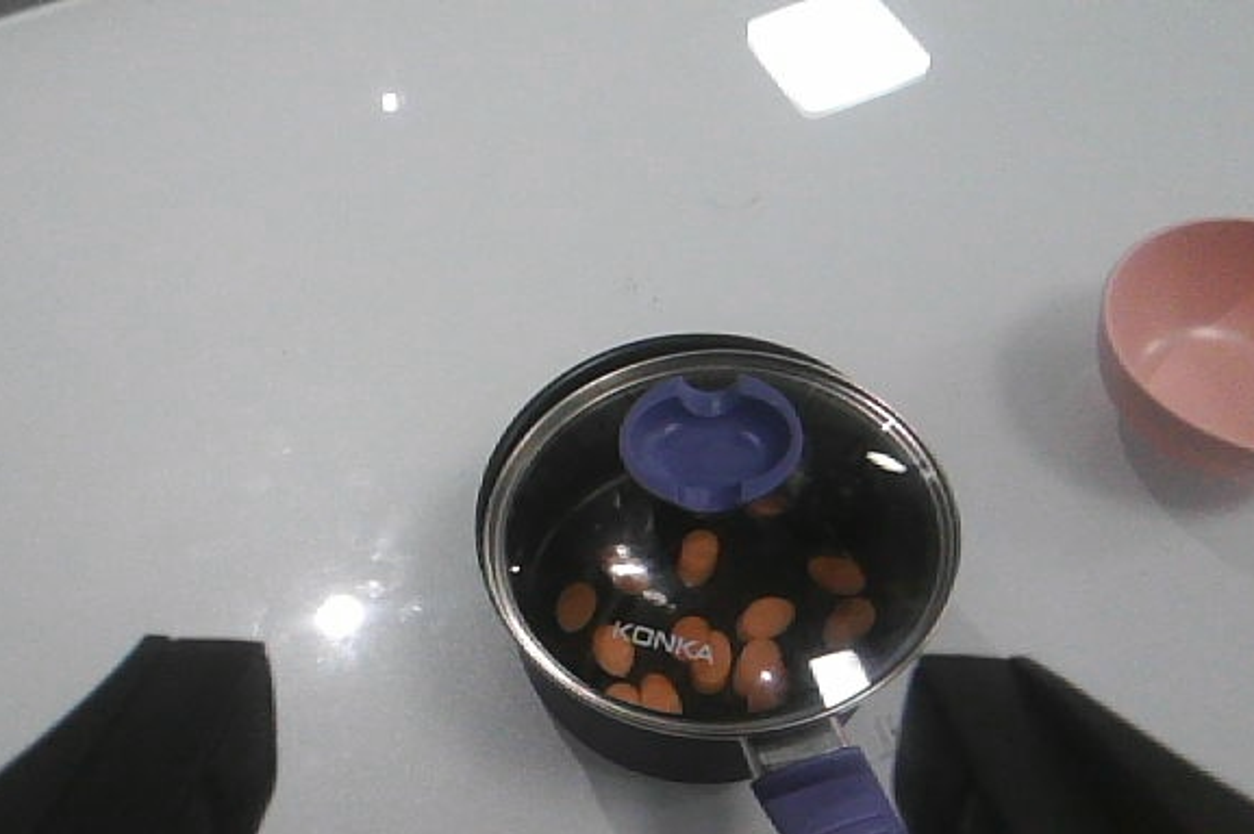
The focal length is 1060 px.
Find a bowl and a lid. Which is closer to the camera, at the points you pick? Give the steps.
Bowl: pixel (1189, 294), depth ≈ 51.3 cm
Lid: pixel (735, 483), depth ≈ 35.1 cm
Comparison: 35.1 < 51.3
Answer: lid
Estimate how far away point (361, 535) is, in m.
0.506
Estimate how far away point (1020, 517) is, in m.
0.484
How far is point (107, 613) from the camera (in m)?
0.493
